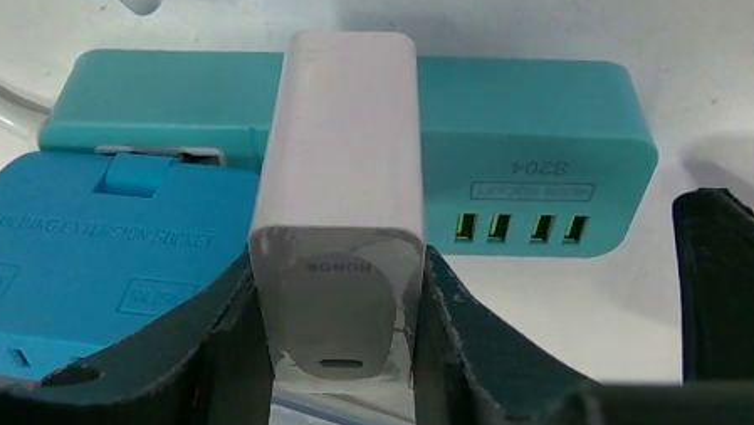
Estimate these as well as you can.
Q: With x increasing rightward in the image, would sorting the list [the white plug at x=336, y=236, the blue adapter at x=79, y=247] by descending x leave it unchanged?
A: Yes
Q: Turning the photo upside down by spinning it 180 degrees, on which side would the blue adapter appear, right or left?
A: Right
